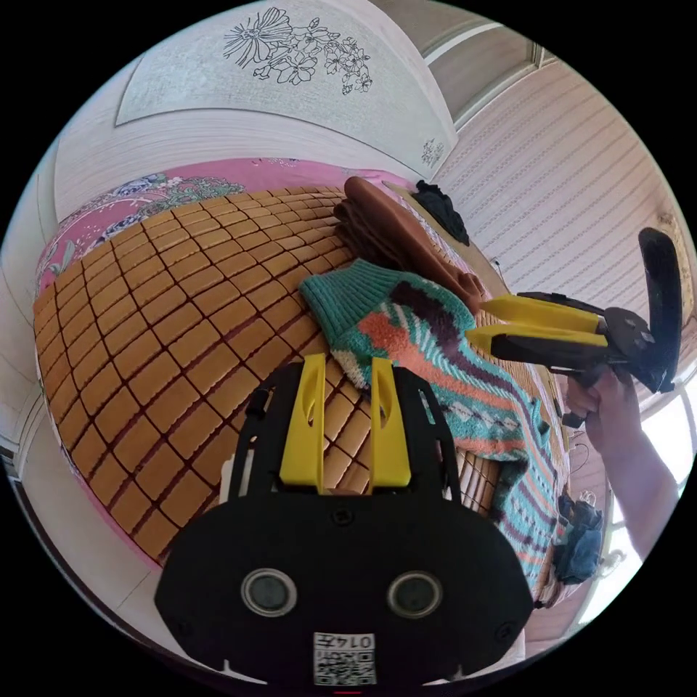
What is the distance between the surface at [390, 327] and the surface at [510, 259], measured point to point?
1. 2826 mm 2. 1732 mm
2. 1732 mm
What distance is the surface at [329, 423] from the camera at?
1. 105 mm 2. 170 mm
2. 170 mm
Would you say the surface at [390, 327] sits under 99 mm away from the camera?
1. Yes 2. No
2. No
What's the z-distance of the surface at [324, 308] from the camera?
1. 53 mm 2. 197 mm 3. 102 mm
2. 197 mm
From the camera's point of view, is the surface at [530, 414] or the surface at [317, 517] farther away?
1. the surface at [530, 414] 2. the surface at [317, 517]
1. the surface at [530, 414]
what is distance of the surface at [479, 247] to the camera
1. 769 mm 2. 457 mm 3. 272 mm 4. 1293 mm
4. 1293 mm
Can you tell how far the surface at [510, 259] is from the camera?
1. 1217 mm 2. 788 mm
1. 1217 mm
